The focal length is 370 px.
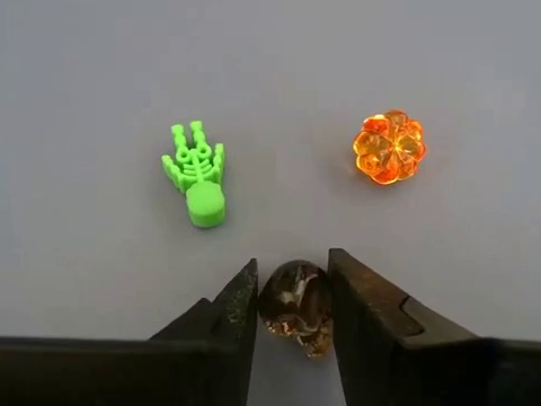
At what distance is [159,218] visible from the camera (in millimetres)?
114

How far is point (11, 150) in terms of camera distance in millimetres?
118

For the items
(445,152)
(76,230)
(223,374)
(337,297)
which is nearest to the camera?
(223,374)

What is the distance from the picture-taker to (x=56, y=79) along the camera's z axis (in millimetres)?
132

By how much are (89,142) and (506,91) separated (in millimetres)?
162

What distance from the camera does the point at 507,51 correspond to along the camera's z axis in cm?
16.3

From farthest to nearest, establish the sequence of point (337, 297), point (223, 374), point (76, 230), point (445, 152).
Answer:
point (445, 152), point (76, 230), point (337, 297), point (223, 374)

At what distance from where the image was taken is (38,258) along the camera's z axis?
0.344 feet

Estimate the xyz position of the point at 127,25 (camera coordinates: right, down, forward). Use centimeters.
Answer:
(-5.9, -7.4, 14.7)

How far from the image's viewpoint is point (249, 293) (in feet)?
0.28

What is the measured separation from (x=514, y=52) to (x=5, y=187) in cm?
20.6

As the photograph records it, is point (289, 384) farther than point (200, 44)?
No

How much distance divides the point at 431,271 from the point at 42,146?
0.444 ft

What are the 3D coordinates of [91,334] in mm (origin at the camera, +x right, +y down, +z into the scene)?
(-50, 37, 98)

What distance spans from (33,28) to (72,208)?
0.279 ft

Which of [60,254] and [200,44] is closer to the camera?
[60,254]

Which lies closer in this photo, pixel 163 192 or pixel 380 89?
pixel 163 192

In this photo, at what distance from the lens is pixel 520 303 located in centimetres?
11.7

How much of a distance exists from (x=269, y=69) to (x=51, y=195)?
3.64 inches

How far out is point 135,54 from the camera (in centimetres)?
14.1

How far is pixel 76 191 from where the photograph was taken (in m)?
0.12

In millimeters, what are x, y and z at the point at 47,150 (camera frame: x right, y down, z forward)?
(-77, -18, 120)

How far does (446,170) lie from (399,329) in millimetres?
88
